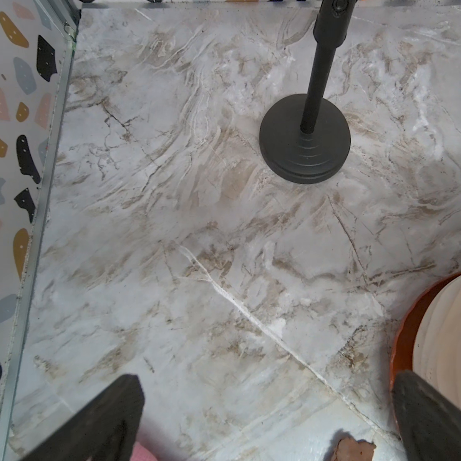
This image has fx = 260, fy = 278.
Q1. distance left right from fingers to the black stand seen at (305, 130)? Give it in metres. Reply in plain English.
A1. To line the gripper up with the black stand seen at (305, 130), it needs to move 0.044 metres right.

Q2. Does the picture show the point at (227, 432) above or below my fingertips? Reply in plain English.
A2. The point at (227, 432) appears below the fingertips in the picture.

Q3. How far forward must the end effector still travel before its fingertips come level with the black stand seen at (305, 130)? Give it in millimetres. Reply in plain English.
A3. Counting only the direction the gripper points, the black stand seen at (305, 130) is ahead of the jaw tips by 264 millimetres.

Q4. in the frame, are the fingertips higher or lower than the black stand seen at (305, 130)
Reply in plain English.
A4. In the frame, the fingertips appear lower than the black stand seen at (305, 130).

